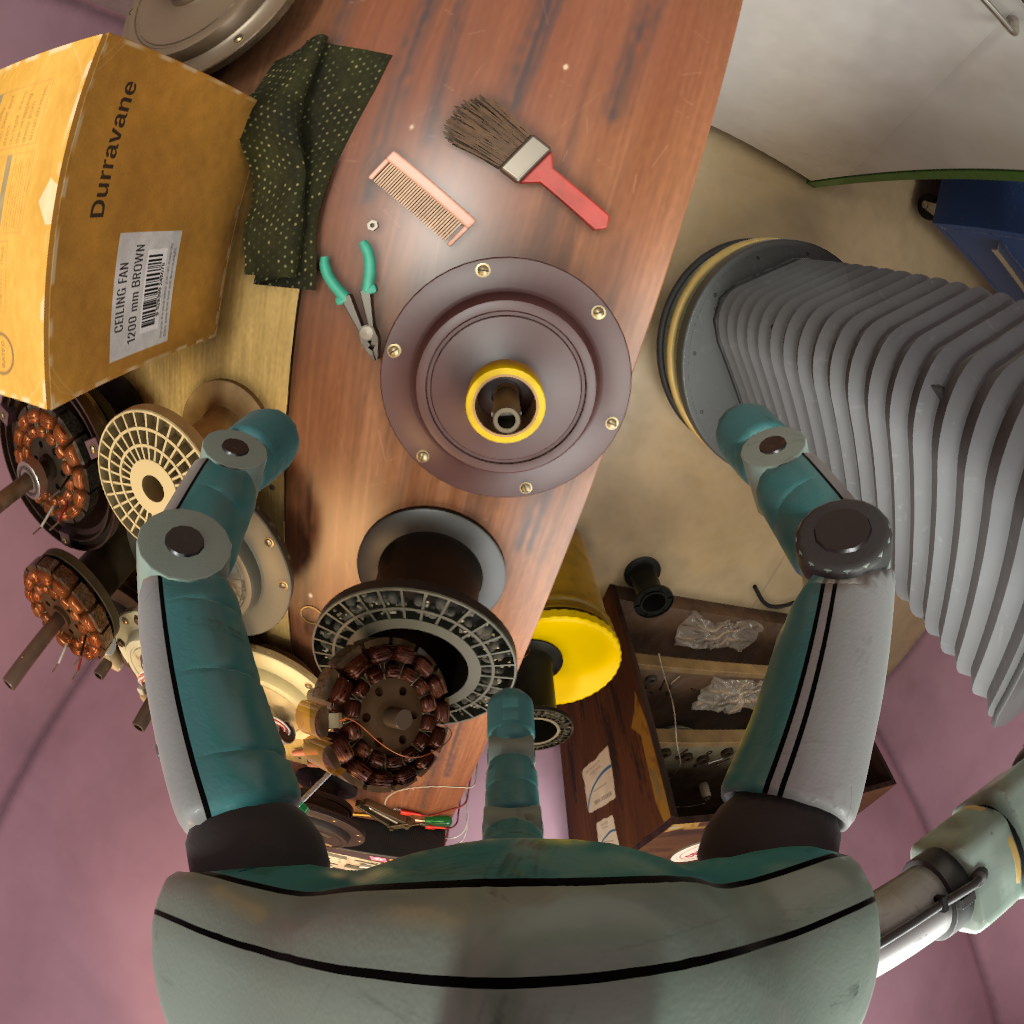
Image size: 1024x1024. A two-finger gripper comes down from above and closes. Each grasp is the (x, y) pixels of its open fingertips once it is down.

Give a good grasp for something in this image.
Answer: [[504, 195], [555, 134]]

